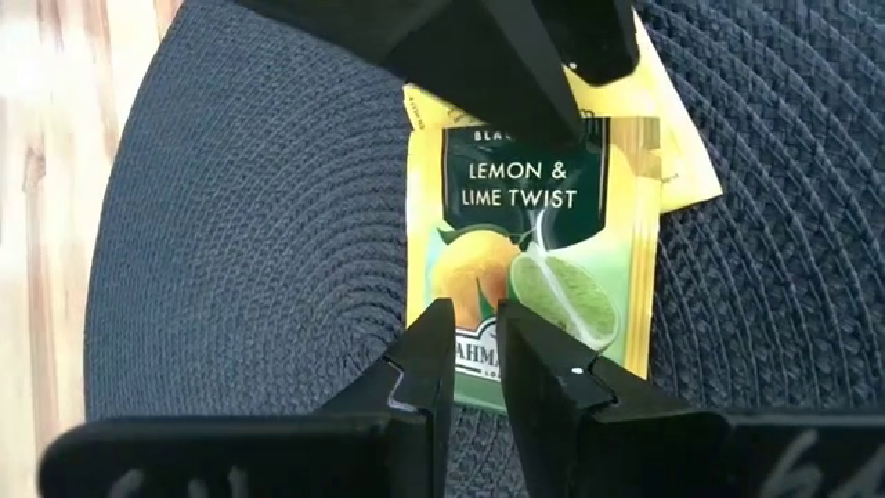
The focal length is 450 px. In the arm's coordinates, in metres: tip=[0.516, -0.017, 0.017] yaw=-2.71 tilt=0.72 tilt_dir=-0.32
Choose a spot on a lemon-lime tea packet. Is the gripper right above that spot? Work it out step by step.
Lemon-lime tea packet: at (533, 256)
Where the gripper would land: (483, 324)
Gap right in the picture ≈ 0.012 m
Gap up in the picture ≈ 0.015 m
Picture right, in the arm's axes = (cos(yaw), sin(yaw)) = (cos(-2.71), sin(-2.71)) = (-0.908, -0.418)
Picture up, in the arm's axes = (-sin(yaw), cos(yaw)) = (0.418, -0.908)
Move = gap right × picture right + gap up × picture up = 0.012 × (-0.908, -0.418) + 0.015 × (0.418, -0.908) = (-0.005, -0.019) m
Target = tip + move = (0.516, -0.017) + (-0.005, -0.019) = (0.511, -0.036) m
Length of the move = √((-0.005)² + (-0.019)²) = 0.01965 m
Lined up (within 0.02 m)? 0.01965 < 0.02, so yes
